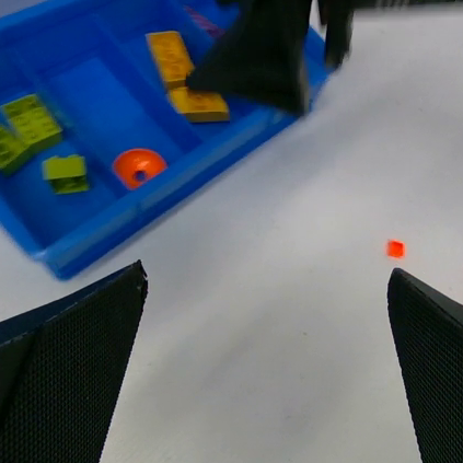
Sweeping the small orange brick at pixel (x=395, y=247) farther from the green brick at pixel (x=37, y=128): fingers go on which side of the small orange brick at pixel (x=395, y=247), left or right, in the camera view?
Left
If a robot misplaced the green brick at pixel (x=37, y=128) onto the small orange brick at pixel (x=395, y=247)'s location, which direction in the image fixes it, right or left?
Left
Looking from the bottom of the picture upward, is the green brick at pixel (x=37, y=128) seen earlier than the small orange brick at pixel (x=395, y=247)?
No
